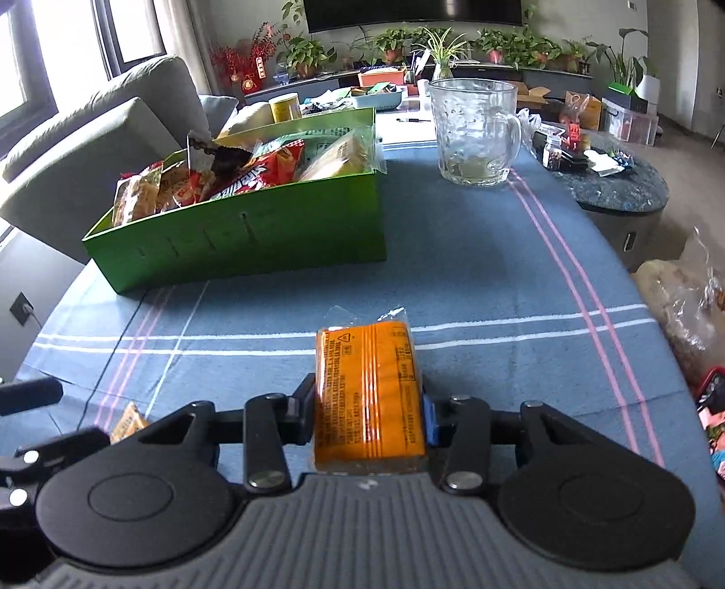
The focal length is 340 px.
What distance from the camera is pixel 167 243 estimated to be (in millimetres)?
229

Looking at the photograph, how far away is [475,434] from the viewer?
0.073 meters

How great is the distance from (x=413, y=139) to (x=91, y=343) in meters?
0.703

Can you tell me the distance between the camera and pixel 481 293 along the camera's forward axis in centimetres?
20.3

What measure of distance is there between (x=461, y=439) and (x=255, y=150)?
0.358 m

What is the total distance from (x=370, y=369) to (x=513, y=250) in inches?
6.35

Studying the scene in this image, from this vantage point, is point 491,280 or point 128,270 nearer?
point 491,280

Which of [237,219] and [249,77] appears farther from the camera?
[249,77]

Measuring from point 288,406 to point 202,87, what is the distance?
2.446m

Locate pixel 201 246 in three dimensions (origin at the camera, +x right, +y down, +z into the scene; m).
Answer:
(-0.124, -0.041, 0.231)

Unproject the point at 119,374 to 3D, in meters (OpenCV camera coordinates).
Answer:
(-0.181, 0.054, 0.195)

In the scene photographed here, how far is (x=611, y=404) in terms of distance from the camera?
13.3 cm

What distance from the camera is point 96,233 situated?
240 mm

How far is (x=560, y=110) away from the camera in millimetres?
1832

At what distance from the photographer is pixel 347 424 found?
0.352 ft

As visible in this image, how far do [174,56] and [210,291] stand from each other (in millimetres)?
561

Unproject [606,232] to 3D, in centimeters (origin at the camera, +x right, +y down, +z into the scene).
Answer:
(55.6, -15.9, 62.6)

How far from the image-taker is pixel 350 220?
0.711ft

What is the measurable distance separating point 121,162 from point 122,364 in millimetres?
463

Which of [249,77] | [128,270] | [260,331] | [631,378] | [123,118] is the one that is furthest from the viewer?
[249,77]

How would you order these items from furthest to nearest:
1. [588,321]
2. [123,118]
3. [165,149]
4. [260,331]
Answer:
[165,149], [123,118], [260,331], [588,321]

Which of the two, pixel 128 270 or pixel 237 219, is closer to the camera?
pixel 237 219

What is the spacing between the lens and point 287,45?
179.9cm
